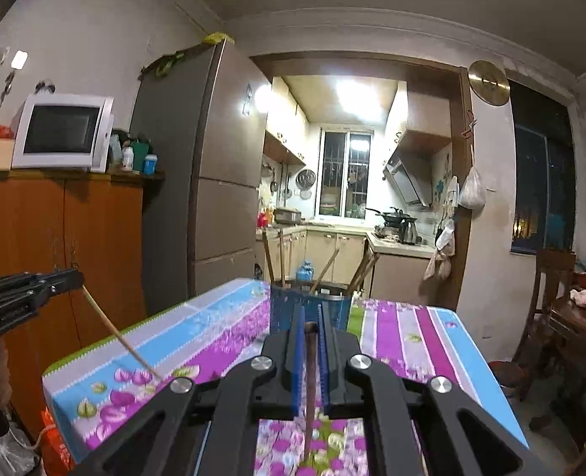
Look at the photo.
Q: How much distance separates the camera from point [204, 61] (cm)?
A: 97.4 centimeters
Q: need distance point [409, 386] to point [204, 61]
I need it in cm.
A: 135.5 centimeters
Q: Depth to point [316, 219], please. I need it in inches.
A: 146.0 inches
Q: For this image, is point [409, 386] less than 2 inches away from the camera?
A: no
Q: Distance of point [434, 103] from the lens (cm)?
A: 155.0 centimeters
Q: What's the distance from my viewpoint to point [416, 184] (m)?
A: 2.226 meters
